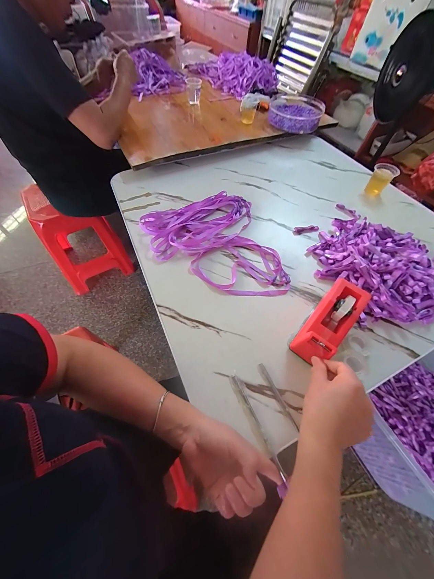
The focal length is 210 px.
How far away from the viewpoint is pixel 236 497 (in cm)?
23.1

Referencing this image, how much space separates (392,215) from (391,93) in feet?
2.541

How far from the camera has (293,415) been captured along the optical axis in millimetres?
313

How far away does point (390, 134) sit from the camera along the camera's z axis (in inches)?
43.78

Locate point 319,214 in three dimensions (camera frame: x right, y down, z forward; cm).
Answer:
(28.4, -20.8, 57.6)

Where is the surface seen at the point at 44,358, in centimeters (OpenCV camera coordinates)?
(-20.0, 7.9, 24.0)

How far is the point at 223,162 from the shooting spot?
0.721m

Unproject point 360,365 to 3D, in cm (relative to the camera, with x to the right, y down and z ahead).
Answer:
(23.6, 12.5, 34.3)

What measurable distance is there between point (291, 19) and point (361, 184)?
2132 mm

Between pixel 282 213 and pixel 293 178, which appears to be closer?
pixel 282 213

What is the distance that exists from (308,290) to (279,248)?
5.07 inches

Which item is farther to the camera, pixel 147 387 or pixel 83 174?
pixel 83 174

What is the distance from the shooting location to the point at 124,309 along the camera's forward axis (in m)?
1.204

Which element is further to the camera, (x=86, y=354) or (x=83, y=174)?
(x=83, y=174)

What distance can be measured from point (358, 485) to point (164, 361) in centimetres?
94.2

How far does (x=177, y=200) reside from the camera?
59.6 cm

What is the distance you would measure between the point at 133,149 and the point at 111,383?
2.672ft

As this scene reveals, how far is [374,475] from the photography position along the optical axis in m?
0.567

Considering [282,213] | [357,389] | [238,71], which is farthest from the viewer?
[238,71]

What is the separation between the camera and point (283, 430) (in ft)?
0.994

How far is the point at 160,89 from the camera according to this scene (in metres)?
1.014

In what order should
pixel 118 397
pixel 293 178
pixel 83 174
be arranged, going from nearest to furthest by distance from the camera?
pixel 118 397
pixel 293 178
pixel 83 174

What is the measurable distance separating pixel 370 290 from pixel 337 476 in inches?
13.29
